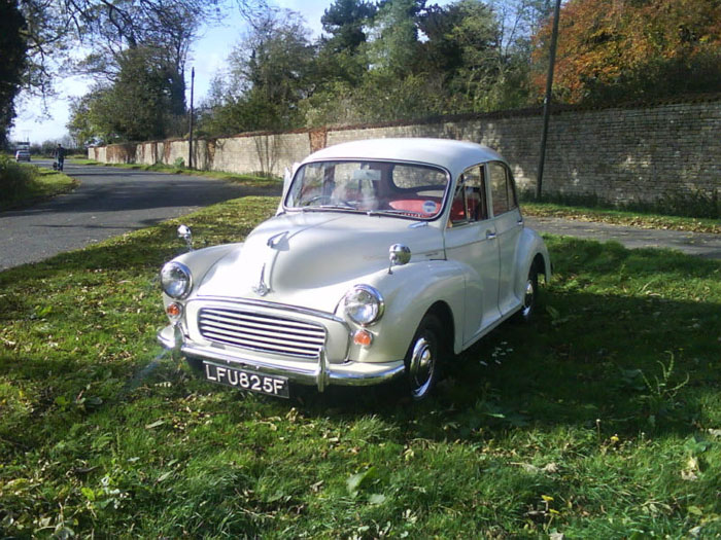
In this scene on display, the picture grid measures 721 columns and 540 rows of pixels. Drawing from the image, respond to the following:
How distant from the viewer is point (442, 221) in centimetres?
455

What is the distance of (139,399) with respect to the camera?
405 centimetres

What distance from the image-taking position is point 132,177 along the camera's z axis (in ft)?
107

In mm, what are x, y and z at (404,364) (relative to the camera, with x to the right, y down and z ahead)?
(261, 565, 3633)

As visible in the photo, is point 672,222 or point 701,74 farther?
point 701,74

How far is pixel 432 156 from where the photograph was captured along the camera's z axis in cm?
490

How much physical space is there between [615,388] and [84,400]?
11.8 feet

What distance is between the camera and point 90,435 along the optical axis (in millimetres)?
3506

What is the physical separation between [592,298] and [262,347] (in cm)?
459

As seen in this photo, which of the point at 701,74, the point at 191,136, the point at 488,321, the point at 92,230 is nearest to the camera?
the point at 488,321

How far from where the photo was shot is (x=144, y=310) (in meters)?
6.21

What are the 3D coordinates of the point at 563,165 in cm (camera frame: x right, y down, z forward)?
(590, -304, 1766)

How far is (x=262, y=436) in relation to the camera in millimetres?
3572

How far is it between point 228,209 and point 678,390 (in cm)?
1235

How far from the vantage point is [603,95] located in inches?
705

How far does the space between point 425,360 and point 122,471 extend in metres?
1.88

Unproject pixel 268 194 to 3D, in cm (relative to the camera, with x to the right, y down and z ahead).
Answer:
(-316, -257, 2086)

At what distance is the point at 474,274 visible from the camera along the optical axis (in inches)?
178

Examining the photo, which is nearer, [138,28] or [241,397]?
[241,397]

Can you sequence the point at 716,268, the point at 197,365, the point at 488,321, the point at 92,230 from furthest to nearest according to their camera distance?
the point at 92,230 → the point at 716,268 → the point at 488,321 → the point at 197,365

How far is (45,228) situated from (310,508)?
11.4 metres

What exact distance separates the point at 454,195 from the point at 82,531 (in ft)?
10.9

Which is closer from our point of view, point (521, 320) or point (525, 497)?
point (525, 497)
